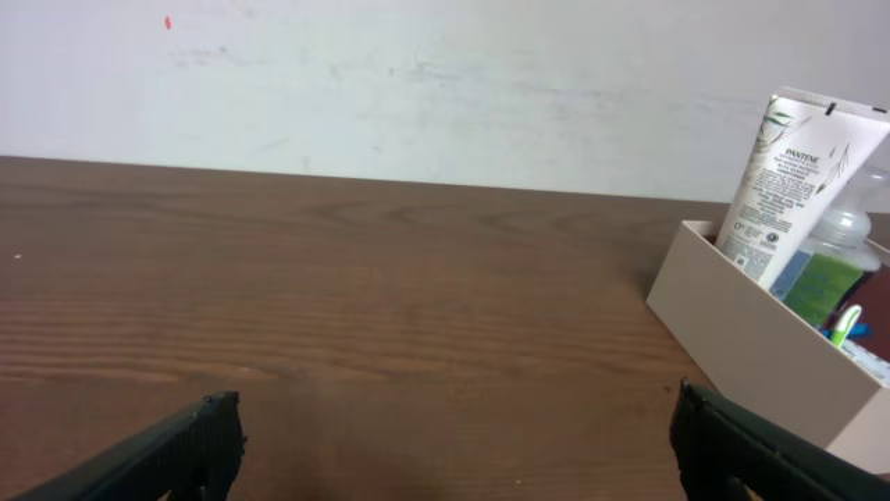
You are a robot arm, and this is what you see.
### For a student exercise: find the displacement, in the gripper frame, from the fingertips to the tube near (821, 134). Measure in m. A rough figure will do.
Right: 0.26 m / up: 0.01 m / forward: 0.25 m

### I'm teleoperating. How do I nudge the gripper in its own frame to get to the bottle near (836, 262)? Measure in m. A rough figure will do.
Right: 0.32 m / down: 0.10 m / forward: 0.25 m

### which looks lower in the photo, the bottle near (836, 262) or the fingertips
The fingertips

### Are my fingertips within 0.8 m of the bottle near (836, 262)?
Yep

